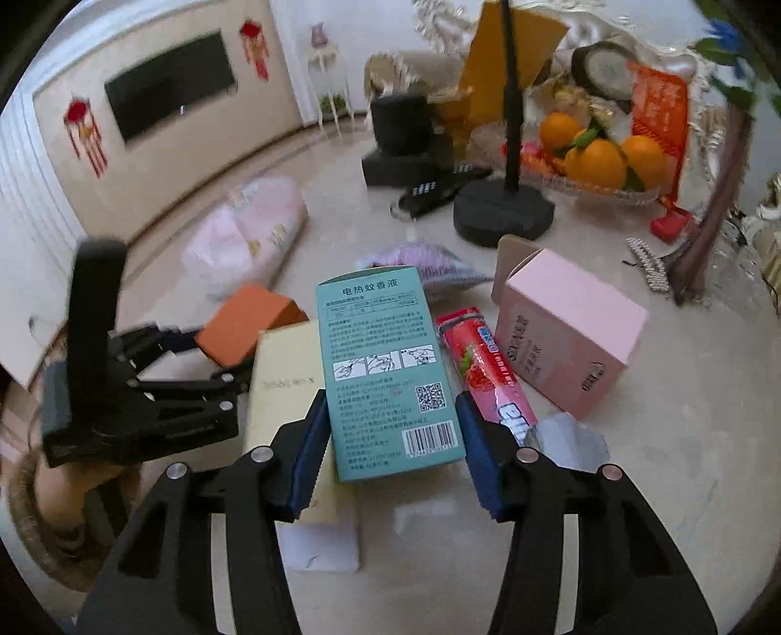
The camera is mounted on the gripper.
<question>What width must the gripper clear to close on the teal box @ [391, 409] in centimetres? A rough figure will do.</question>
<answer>around 5 cm</answer>
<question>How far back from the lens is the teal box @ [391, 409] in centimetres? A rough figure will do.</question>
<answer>around 11 cm</answer>
